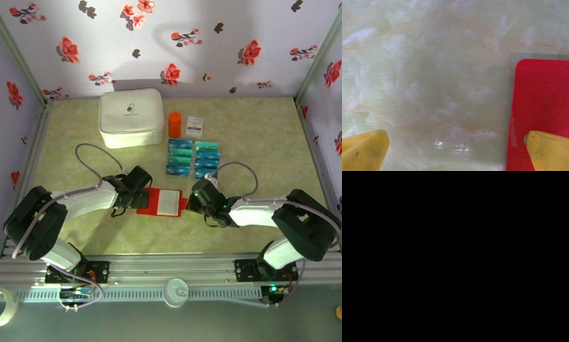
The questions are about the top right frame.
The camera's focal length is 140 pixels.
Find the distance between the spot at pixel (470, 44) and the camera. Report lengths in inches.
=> 4 in
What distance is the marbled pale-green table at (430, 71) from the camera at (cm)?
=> 10 cm
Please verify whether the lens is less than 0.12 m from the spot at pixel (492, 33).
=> yes
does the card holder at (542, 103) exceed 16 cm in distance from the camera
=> no
